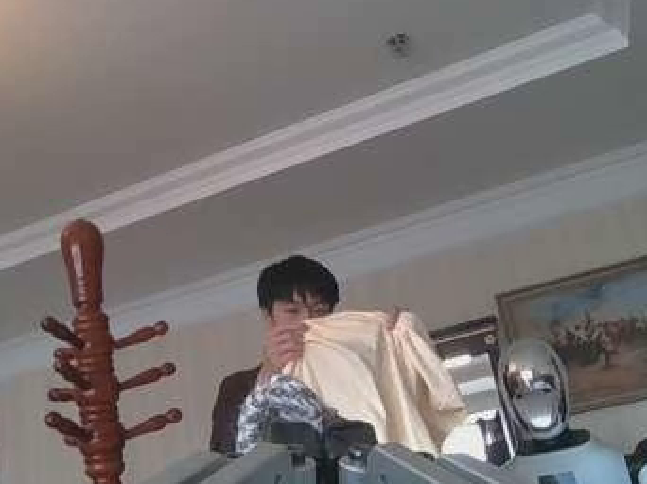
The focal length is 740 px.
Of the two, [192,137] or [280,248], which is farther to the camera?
[280,248]

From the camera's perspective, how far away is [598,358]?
335.1 centimetres

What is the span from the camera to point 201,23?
7.639 feet

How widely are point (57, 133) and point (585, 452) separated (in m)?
2.112

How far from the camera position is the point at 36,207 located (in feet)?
10.634

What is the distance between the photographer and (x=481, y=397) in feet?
11.296

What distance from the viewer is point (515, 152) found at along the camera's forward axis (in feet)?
11.035

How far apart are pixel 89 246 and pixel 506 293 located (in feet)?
8.133

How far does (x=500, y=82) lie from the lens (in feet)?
9.227

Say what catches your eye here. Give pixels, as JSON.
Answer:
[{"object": "clothes", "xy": [279, 407]}]

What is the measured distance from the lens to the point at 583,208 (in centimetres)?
357.5

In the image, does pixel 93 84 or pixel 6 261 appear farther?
pixel 6 261

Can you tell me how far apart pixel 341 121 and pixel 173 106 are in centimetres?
67.3

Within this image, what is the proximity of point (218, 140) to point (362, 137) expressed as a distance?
1.917 feet

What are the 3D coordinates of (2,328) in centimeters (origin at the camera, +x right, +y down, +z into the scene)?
(-192.3, 51.7, 432.1)

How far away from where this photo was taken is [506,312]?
3553mm

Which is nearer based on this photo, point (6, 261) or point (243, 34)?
point (243, 34)

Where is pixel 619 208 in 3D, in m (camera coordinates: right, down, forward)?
(1.365, -0.151, 3.514)
